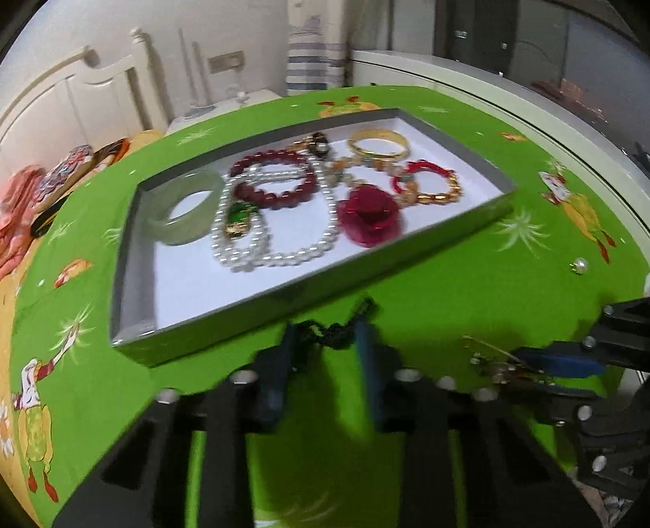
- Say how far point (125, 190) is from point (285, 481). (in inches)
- ~13.7 in.
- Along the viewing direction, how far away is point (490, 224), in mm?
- ~173 mm.
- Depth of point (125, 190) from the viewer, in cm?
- ~24.8 cm.
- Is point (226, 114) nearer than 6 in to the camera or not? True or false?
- False.
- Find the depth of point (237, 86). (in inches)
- ~39.2 in.
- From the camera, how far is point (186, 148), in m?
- ~0.296 m.
